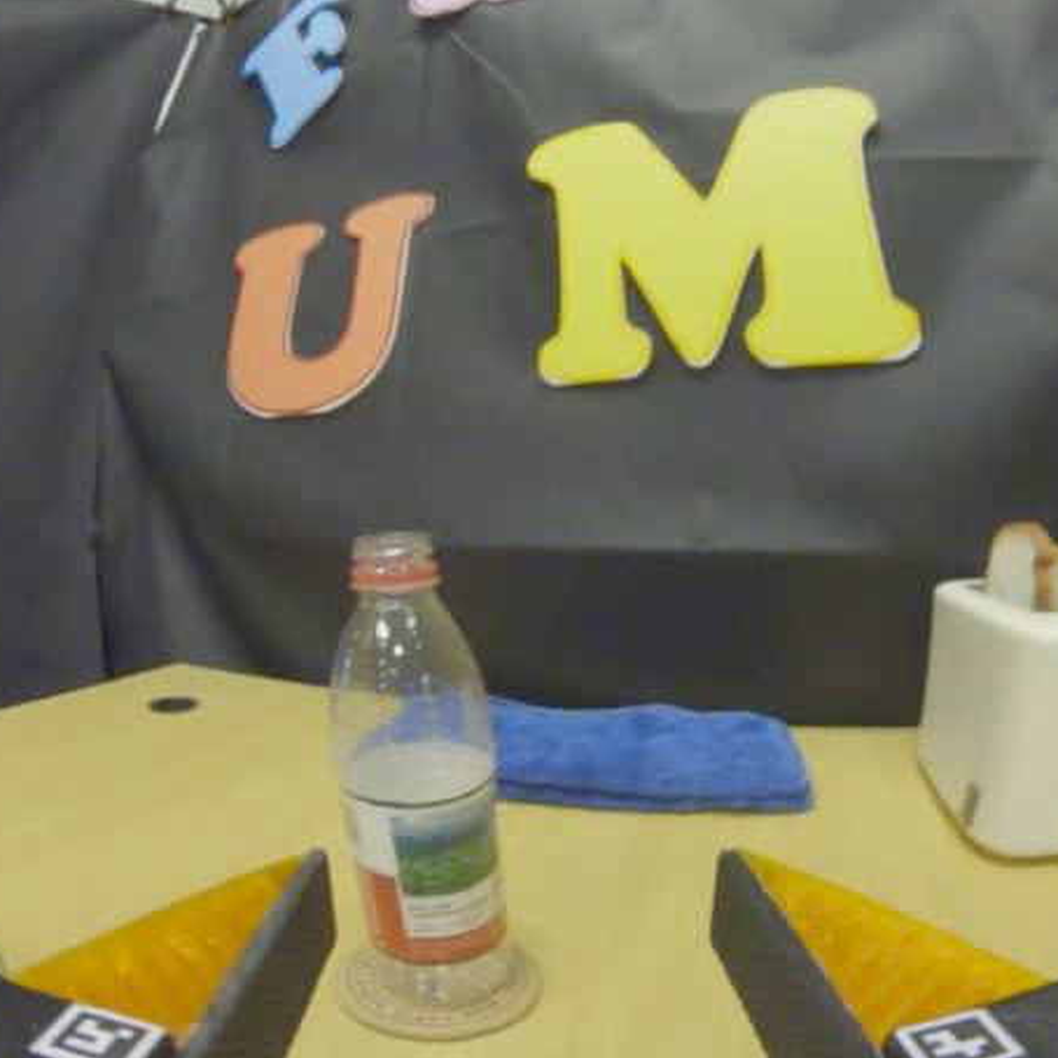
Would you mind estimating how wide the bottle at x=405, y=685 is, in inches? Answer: 2 inches
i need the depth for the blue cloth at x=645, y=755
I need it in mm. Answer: 540 millimetres
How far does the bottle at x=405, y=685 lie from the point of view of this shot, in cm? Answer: 25 centimetres
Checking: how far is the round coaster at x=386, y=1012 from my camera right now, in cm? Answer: 26 centimetres
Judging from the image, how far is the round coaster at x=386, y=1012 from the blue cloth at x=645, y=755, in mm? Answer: 319 millimetres
